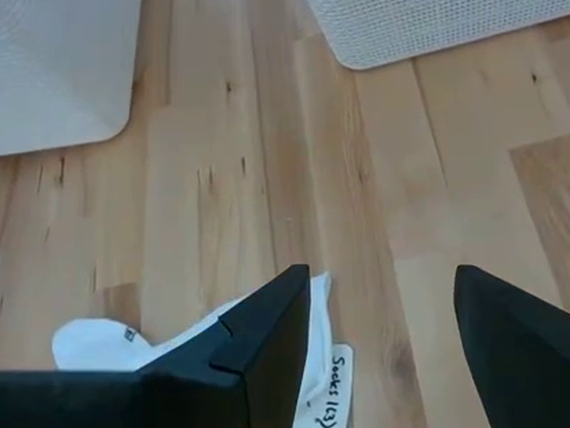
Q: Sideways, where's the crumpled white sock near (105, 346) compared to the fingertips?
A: Maybe 16.7 centimeters left.
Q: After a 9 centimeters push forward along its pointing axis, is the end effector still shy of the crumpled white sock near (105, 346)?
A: yes
